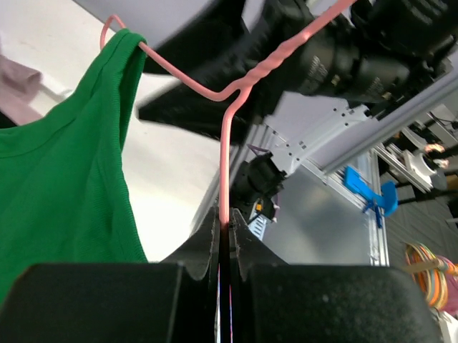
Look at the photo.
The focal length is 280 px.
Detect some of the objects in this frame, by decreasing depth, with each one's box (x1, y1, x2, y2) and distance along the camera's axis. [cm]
blue plastic clamp: [344, 166, 398, 217]; 100.9 cm
pink cloth: [0, 51, 42, 125]; 50.6 cm

